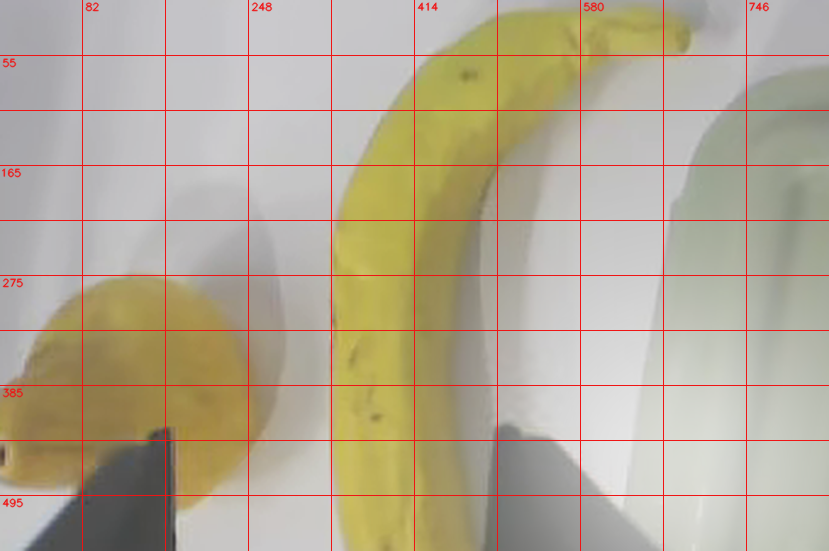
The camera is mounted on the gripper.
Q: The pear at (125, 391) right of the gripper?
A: no
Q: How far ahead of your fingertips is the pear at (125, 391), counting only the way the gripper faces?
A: 0.200 m
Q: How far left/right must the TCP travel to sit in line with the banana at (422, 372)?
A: 0.030 m right
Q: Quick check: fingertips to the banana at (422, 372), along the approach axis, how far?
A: 0.180 m
